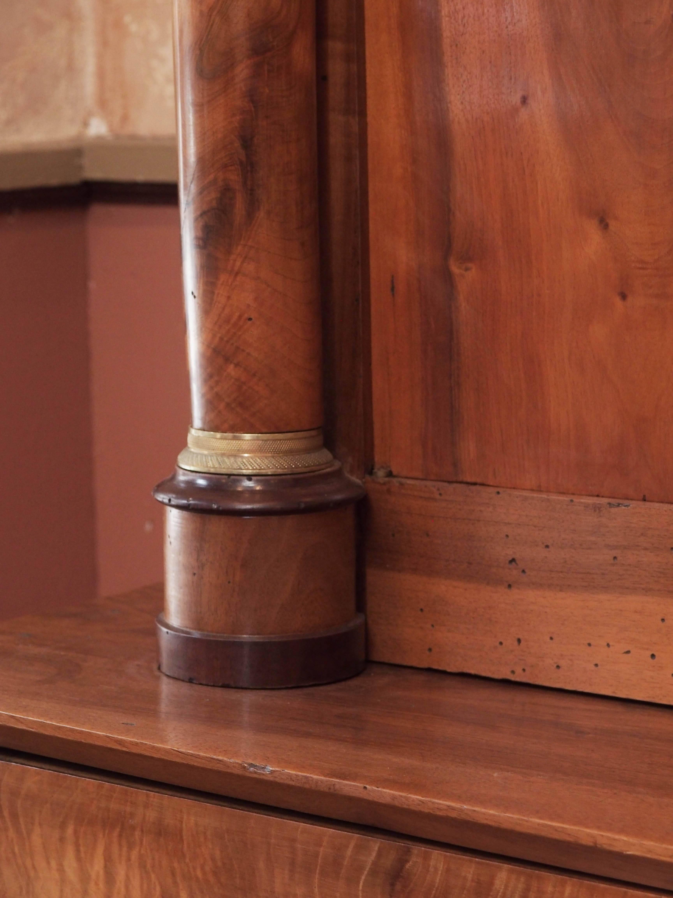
The estimated depth of the knurled brass banding at (255, 452) from the camera is 34 inches.
The range from the camera to the dark stained wood band at (259, 492) is 33 inches.
In camera coordinates, the point at (376, 617) has a depth of 35 inches.
Relative to the camera, the point at (557, 35) sits at a depth of 32 inches.
The knurled brass banding at (255, 452) lies at a distance from the round plinth block at (261, 580) of about 2 inches.
Measured from the camera, the column base at (262, 656) is 34 inches away.
